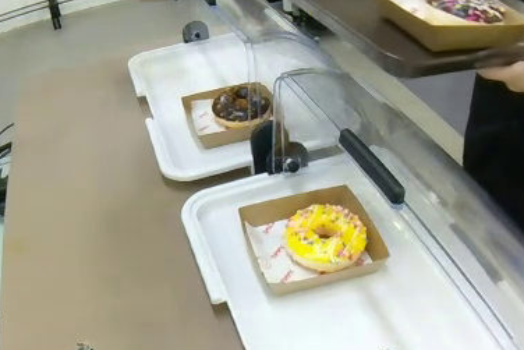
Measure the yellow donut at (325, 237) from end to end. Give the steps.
Real size ≈ 9.2 cm
Endpoints: (284, 238), (365, 238)
Size in the image = 365 − 284 = 81 px
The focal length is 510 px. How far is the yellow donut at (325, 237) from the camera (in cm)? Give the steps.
Distance from the camera = focal length × real size ÷ size in the image = 510 × 9.2 ÷ 81 = 57.9 cm
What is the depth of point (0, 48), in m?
3.53
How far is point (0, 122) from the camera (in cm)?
263.3
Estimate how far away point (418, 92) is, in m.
2.50
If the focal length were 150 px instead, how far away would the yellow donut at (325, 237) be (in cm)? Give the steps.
Distance from the camera = focal length × real size ÷ size in the image = 150 × 9.2 ÷ 81 = 17.0 cm
